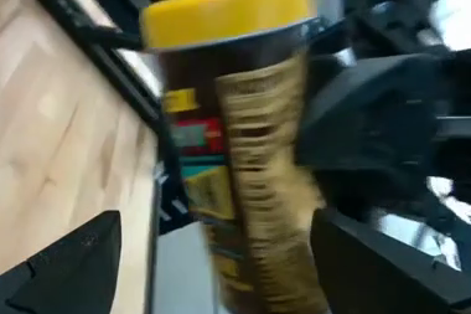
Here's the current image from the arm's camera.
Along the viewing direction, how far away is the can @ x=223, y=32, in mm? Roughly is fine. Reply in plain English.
The photo places the can @ x=223, y=32 at a depth of 106 millimetres.

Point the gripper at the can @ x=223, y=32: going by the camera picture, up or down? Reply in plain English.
In the wrist camera image, pointing straight at the can @ x=223, y=32 requires the gripper to move up.

